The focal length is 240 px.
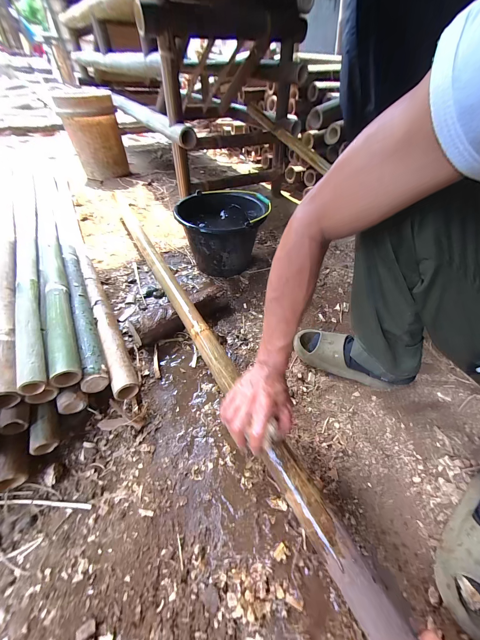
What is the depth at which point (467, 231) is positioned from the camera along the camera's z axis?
26.2 centimetres

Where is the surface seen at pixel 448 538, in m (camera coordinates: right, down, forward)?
(0.315, 0.330, 0.358)

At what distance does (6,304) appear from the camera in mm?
489

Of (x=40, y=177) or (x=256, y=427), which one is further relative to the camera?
(x=40, y=177)

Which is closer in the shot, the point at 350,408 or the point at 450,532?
the point at 450,532

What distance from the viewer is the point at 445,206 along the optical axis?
0.812 ft

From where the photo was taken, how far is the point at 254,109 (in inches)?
42.24

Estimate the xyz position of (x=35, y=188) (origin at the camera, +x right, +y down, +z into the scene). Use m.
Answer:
(-0.918, -0.591, 1.064)

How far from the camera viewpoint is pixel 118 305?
2.244 ft

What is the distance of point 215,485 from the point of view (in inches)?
16.26

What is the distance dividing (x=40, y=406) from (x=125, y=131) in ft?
6.840

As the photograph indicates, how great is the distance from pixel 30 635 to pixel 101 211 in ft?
4.042

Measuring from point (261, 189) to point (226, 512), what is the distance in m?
1.423

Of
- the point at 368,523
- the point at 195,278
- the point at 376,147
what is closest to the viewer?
the point at 376,147

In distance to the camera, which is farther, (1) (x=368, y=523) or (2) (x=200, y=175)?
(2) (x=200, y=175)

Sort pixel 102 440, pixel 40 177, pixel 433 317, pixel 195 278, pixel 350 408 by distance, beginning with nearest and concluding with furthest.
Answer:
pixel 433 317
pixel 102 440
pixel 350 408
pixel 195 278
pixel 40 177

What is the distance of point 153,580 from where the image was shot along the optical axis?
1.118 feet

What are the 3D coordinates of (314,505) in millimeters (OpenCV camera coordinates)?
(101, 250, 319)

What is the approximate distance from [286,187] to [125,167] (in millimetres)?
940

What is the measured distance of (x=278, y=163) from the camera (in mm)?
1222

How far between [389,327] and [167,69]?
1042mm

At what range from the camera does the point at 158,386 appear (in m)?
0.534

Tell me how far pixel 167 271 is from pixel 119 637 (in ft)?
2.144
